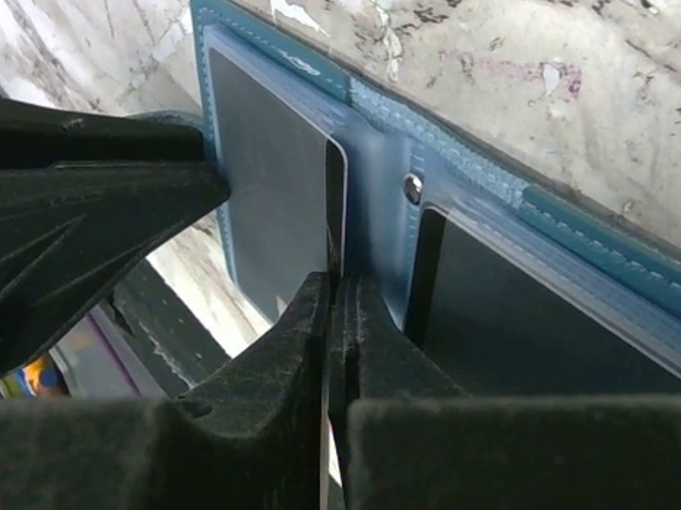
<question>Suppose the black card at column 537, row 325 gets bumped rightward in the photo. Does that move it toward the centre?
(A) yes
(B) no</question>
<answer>(B) no</answer>
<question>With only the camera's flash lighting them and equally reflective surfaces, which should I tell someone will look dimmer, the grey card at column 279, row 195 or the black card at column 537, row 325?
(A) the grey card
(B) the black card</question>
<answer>(A) the grey card</answer>
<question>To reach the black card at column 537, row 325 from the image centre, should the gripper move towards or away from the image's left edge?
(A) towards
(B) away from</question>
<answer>(B) away from</answer>
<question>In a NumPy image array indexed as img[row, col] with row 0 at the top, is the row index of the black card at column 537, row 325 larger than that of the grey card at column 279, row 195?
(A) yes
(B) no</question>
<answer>(A) yes</answer>
